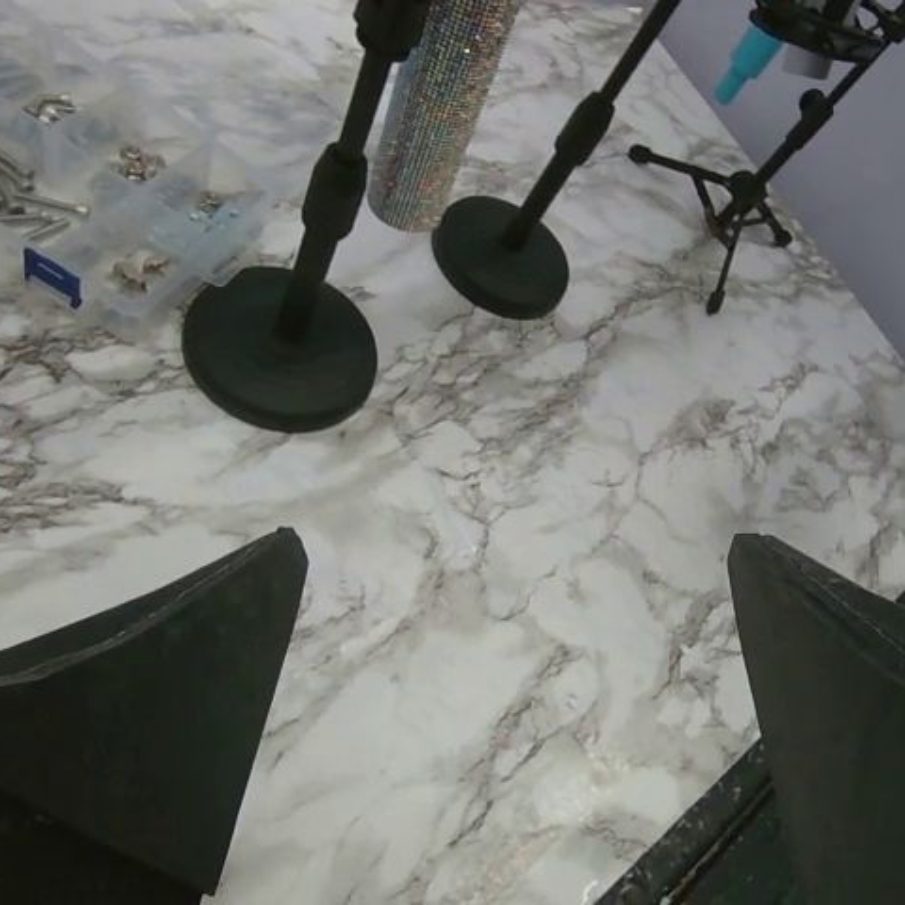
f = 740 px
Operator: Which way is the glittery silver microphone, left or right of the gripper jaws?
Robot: Left
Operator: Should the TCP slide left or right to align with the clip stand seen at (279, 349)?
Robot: Left
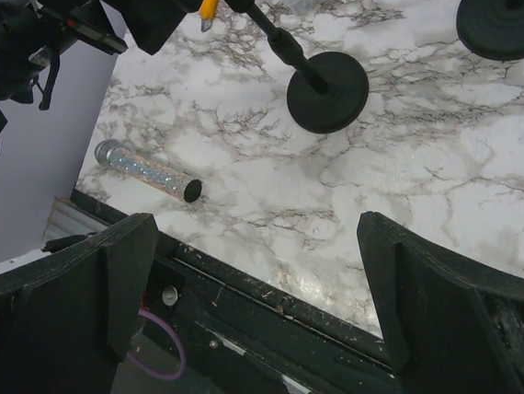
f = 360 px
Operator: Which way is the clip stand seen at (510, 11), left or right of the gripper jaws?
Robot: Right
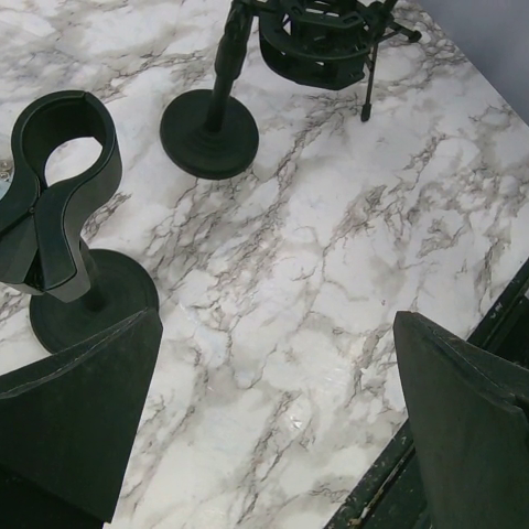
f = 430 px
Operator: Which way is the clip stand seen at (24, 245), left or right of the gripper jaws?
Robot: Left
